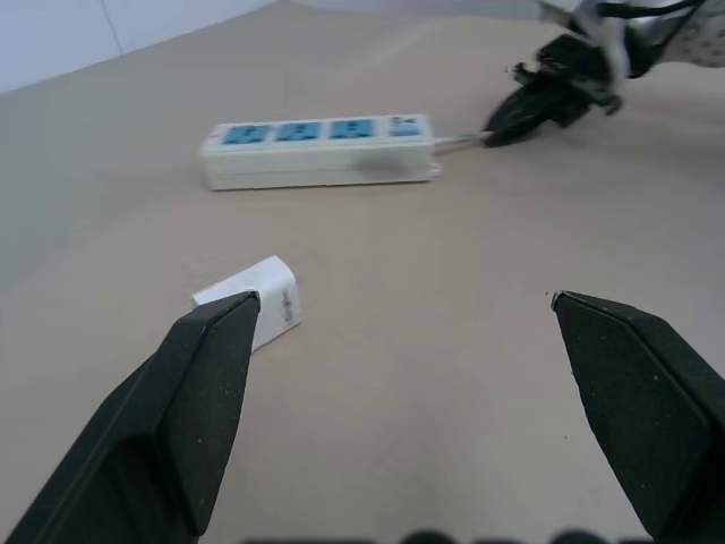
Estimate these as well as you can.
### Length of the power strip at [386, 147] (longest side) in millimetres? Roughly is fine.
Approx. 162 mm

